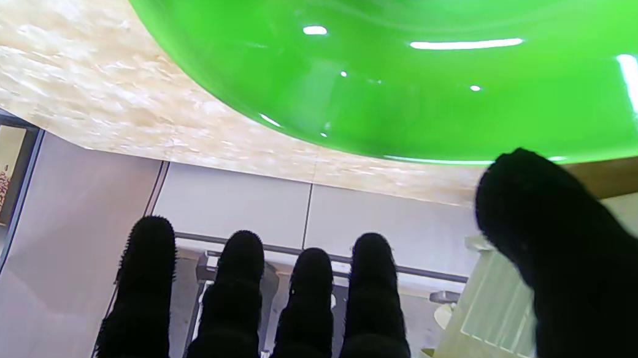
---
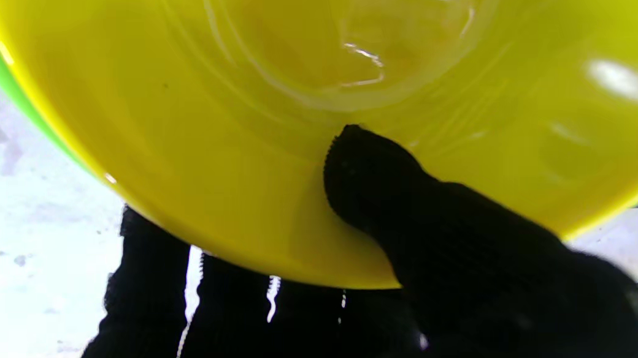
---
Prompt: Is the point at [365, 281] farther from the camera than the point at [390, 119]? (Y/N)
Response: N

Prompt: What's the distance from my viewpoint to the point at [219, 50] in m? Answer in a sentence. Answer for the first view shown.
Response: Seen from the camera, the point at [219, 50] lies at a depth of 0.118 metres.

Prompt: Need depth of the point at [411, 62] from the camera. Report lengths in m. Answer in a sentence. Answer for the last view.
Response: The point at [411, 62] is at a depth of 0.137 metres.

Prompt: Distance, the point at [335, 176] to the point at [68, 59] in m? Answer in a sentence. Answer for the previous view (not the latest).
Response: The segment joining the point at [335, 176] and the point at [68, 59] has a length of 0.317 metres.

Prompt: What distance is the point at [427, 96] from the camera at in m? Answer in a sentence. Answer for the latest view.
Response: Seen from the camera, the point at [427, 96] lies at a depth of 0.140 metres.

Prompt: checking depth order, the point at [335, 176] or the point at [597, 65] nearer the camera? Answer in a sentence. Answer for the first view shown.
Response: Between the point at [335, 176] and the point at [597, 65], the one that comes first in depth is the point at [597, 65].

